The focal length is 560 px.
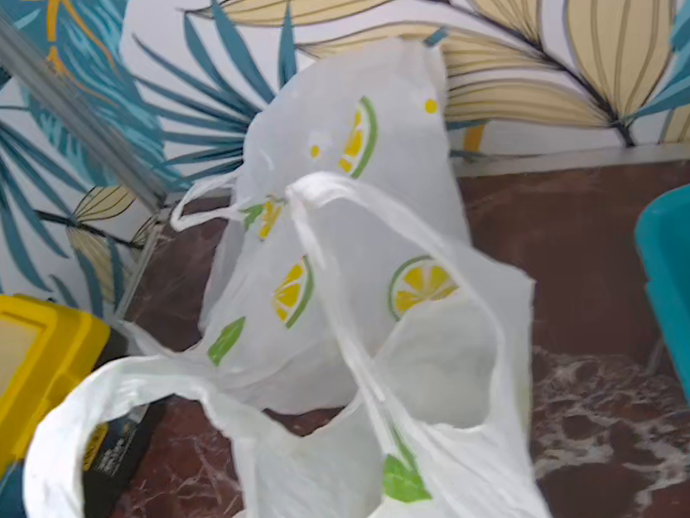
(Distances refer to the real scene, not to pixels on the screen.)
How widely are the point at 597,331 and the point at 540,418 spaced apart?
87mm

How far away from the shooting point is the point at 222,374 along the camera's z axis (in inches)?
20.93

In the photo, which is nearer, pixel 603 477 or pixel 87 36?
pixel 603 477

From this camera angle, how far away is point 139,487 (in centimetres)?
59.6

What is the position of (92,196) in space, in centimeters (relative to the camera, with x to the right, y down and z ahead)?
(-38.5, -8.5, 83.2)

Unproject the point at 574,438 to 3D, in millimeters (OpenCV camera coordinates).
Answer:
(182, 137, 453)

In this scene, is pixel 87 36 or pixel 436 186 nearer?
pixel 436 186

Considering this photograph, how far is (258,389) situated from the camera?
0.524 meters

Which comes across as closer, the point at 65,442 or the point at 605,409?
the point at 65,442

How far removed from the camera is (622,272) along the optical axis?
1.695 feet

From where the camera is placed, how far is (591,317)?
506 mm

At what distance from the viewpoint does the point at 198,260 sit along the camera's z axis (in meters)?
0.769

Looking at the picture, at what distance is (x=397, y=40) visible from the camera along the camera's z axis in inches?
21.82

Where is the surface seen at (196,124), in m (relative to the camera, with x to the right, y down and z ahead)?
(-0.203, -0.163, 0.764)

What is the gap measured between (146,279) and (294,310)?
36.7cm

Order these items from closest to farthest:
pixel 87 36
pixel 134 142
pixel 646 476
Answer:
pixel 646 476
pixel 87 36
pixel 134 142

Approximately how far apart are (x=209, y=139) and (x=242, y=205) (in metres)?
0.137

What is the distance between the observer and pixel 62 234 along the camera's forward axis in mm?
782

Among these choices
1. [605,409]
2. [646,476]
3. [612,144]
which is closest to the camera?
[646,476]

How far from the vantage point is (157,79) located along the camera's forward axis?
0.716 meters

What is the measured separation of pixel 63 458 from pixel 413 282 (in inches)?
14.36

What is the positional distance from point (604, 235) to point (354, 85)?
26.5 cm

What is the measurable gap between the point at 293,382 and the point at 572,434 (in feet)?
0.783
